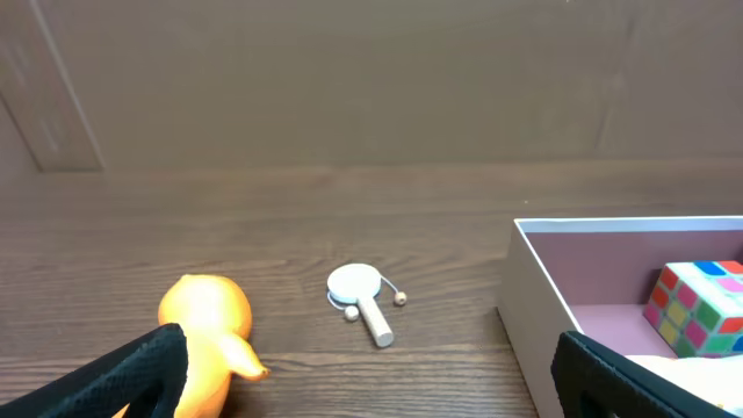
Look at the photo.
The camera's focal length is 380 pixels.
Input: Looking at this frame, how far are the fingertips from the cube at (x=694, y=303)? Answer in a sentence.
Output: The fingertips are 11.5 inches from the cube at (x=694, y=303).
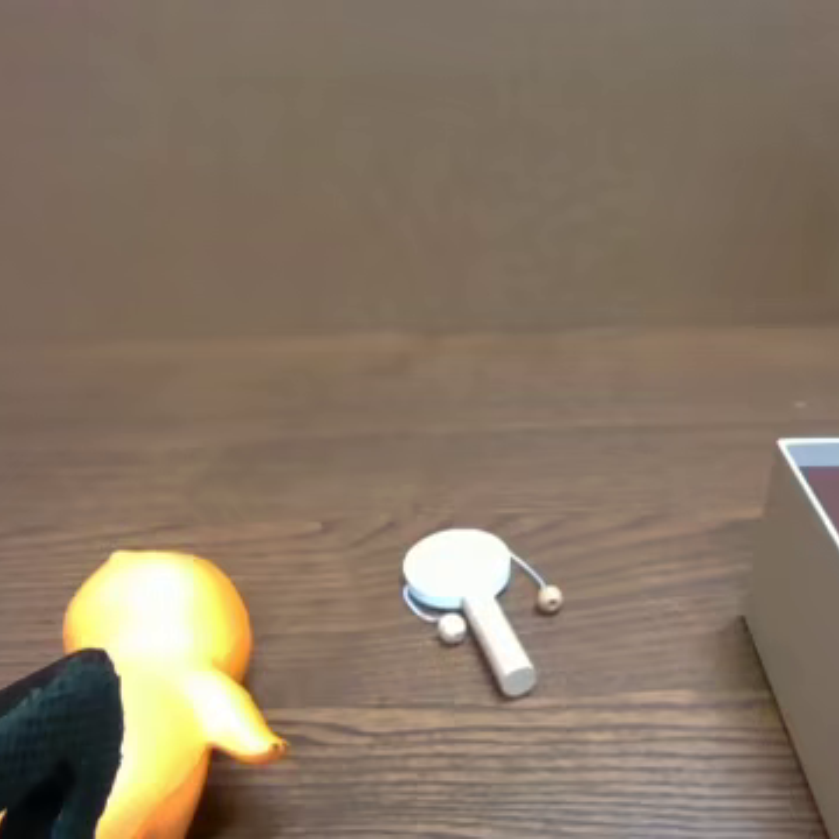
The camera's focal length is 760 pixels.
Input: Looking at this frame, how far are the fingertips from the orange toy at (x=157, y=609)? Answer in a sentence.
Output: The fingertips are 8.2 inches from the orange toy at (x=157, y=609).
